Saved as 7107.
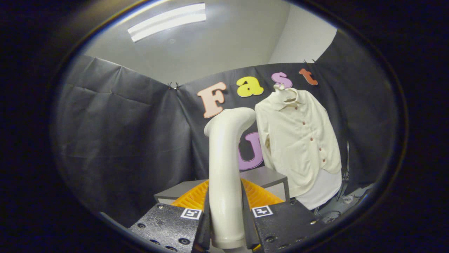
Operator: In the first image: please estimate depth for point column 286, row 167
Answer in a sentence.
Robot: The camera is 42.9 cm from point column 286, row 167.
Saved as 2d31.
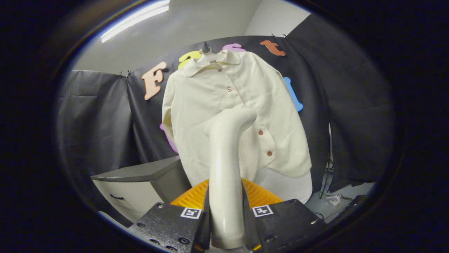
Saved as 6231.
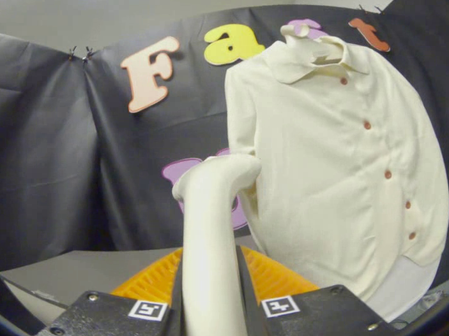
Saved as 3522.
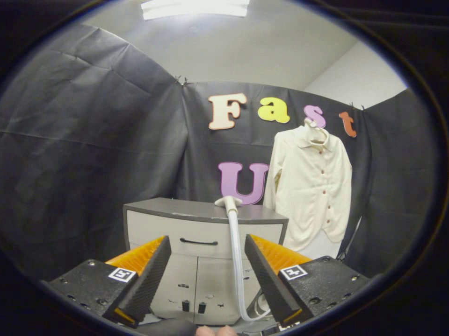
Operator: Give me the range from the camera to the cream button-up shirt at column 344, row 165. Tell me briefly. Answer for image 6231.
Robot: Somewhere near 28.1 cm.
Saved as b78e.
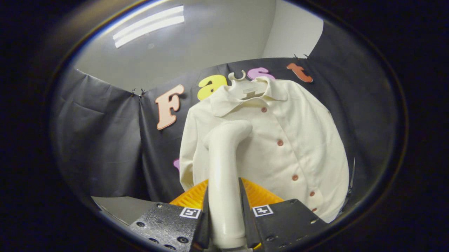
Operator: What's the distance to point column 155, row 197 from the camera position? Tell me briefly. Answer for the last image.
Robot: 49.6 cm, roughly.
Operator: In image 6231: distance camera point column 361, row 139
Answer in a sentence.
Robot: I'd estimate 28.4 cm.
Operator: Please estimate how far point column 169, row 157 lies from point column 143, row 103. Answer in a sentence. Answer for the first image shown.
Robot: My estimate is 44.6 cm.
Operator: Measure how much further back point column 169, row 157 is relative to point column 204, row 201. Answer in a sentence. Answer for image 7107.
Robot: Point column 169, row 157 is farther by 57.8 cm.
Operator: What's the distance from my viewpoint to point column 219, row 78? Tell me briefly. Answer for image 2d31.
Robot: Close to 35.4 cm.
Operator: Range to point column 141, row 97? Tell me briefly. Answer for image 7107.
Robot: Close to 59.0 cm.
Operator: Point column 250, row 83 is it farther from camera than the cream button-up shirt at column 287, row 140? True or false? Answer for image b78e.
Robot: True.
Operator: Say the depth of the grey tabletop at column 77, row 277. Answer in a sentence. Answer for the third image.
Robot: That's 24.2 cm.
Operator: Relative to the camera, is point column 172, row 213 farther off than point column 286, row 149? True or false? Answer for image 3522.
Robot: False.
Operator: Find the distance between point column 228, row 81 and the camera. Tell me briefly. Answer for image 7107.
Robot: Around 100.3 cm.
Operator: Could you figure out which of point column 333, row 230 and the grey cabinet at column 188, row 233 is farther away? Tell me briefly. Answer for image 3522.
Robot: Point column 333, row 230, by depth.
